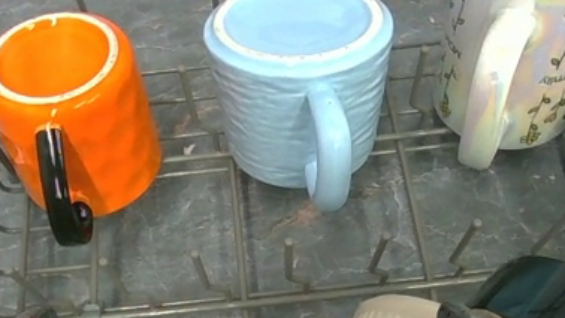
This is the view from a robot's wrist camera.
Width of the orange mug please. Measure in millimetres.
81
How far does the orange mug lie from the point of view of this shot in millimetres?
347
